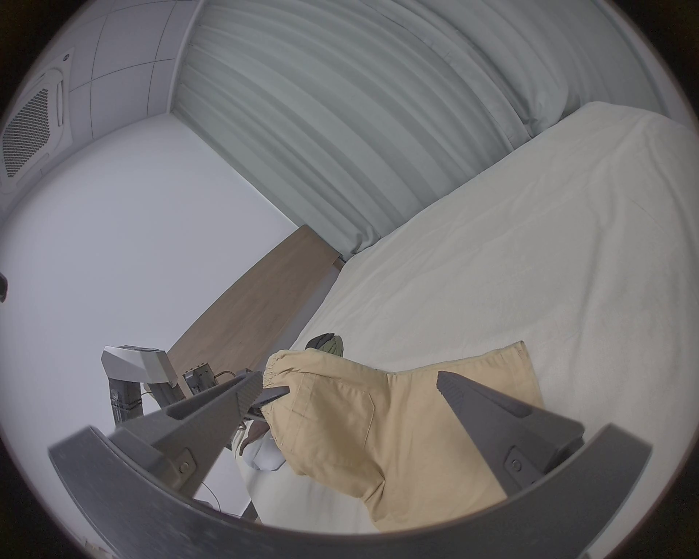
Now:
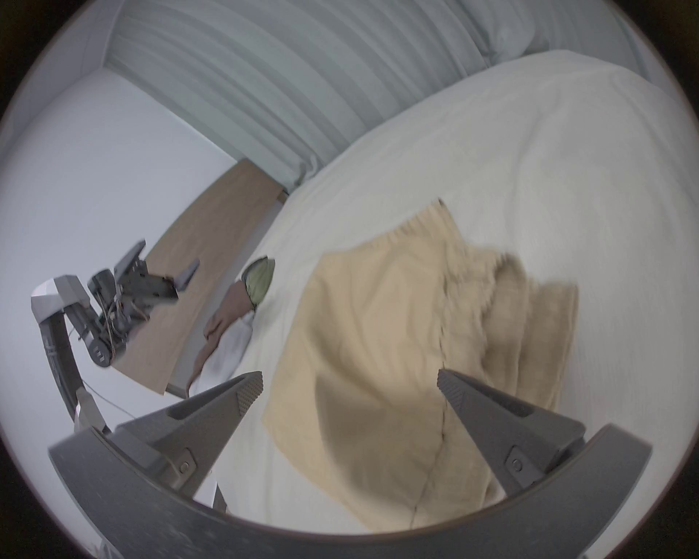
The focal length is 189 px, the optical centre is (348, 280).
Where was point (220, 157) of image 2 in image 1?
[282, 221]
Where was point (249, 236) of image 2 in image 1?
[307, 300]
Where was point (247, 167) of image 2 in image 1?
[307, 233]
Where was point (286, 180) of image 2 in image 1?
[343, 248]
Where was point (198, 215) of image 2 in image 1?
[261, 276]
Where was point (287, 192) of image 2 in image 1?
[343, 259]
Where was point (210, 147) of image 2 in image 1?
[274, 211]
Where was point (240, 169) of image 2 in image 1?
[300, 235]
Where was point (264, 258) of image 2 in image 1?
[331, 335]
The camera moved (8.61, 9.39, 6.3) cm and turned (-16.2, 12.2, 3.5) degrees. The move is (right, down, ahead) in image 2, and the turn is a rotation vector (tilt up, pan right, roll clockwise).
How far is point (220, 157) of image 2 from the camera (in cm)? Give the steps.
In image 1: (282, 221)
Lens distortion: too large to triangulate
Depth ~ 107.1 cm
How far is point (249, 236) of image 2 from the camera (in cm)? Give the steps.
In image 1: (307, 300)
Lens distortion: too large to triangulate
Depth ~ 109.0 cm
